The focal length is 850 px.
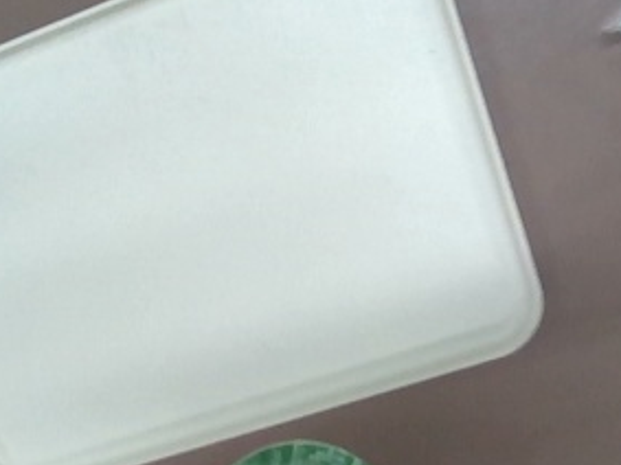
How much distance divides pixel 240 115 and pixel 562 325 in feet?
0.748

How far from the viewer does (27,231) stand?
53.4 cm

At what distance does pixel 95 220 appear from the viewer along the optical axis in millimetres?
527

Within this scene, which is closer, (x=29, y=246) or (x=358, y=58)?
(x=358, y=58)

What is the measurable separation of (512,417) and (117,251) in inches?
10.40

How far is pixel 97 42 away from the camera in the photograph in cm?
51.3

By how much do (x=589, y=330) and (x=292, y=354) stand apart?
0.591 feet

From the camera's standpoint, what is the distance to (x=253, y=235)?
51.5 centimetres

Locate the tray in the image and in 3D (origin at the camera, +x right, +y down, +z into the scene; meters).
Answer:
(196, 194), at (-0.068, -0.022, 0.517)

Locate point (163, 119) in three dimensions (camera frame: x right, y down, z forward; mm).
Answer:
(-86, -65, 513)

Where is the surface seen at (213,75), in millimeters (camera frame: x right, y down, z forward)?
(-55, -89, 506)

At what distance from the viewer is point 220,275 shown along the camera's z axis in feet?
1.709

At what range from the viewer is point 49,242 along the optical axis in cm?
53.3

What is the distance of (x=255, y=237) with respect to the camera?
515mm

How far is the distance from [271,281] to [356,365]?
0.240 ft

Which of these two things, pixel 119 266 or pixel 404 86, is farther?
pixel 119 266

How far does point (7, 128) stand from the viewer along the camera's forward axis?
0.527 metres
